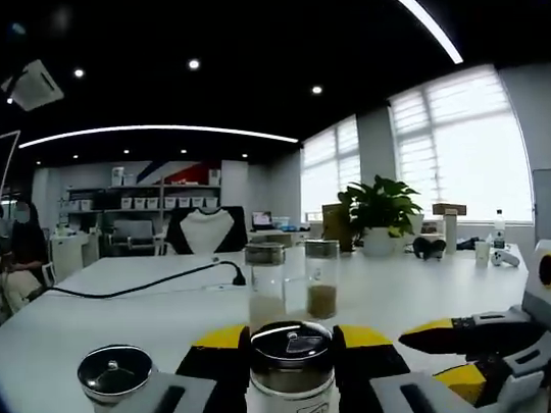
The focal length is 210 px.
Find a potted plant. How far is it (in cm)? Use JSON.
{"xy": [381, 208], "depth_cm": 87.2}
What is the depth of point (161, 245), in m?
2.820
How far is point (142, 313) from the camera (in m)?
0.279
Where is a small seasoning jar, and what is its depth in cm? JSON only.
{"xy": [292, 372], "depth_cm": 8.1}
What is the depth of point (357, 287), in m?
0.477
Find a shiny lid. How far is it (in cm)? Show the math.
Position in the image: (260, 254)
Opposite edges: (245, 254), (284, 254)
Size in pixels = 284 - 245 = 39 px
True size ≈ 4.9 cm
Depth = focal length · true size / size in pixels = 210 · 4.9 / 39 = 26.4 cm
